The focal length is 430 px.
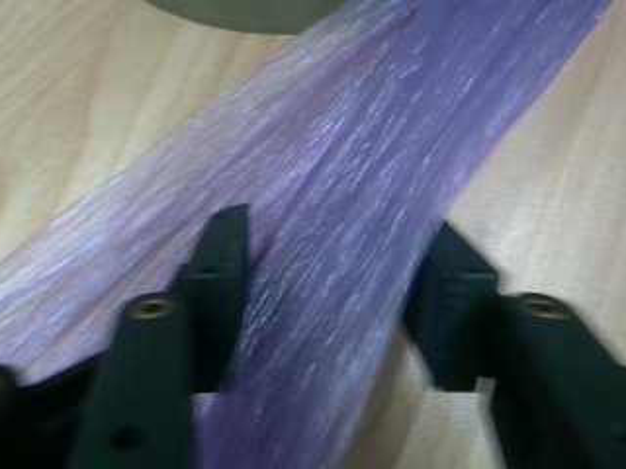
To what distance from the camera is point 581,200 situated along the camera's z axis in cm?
12.2

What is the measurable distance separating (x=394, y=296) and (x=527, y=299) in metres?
0.026

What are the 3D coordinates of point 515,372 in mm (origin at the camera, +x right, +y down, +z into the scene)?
(31, 21, 66)

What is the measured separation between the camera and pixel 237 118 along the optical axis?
114 millimetres

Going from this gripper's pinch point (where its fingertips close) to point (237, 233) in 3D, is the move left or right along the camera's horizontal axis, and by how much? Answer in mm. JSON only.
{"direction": "left", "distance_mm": 19}

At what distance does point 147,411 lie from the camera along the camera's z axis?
51mm

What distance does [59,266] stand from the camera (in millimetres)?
93

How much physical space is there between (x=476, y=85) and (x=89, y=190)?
0.111 m

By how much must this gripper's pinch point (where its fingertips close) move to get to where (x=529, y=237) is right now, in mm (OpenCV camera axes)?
(55, -7, 3)

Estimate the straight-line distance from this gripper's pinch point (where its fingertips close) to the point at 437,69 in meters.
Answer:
0.061

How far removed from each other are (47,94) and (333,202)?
0.331 ft

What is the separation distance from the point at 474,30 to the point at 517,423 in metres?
0.109

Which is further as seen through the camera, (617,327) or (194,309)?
(617,327)

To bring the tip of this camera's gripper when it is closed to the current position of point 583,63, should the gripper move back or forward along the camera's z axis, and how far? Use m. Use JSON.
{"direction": "forward", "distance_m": 0.025}

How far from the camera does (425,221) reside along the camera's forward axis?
9.7 cm

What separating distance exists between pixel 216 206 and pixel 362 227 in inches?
1.38

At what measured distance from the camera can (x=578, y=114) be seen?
13.2cm

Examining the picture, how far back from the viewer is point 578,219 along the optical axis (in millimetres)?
119

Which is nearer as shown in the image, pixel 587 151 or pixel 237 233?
pixel 237 233

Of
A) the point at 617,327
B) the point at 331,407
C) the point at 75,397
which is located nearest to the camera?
the point at 75,397

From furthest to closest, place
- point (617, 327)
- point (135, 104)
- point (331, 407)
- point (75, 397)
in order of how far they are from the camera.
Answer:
point (135, 104), point (617, 327), point (331, 407), point (75, 397)

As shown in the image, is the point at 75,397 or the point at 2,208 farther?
the point at 2,208

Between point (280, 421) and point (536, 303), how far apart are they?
0.170 feet

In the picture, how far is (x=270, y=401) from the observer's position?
8.5 cm

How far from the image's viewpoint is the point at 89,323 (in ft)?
0.295

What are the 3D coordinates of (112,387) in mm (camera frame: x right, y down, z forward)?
(-26, 20, 54)

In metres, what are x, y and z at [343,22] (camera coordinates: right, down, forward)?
(0.009, -0.065, 0.130)
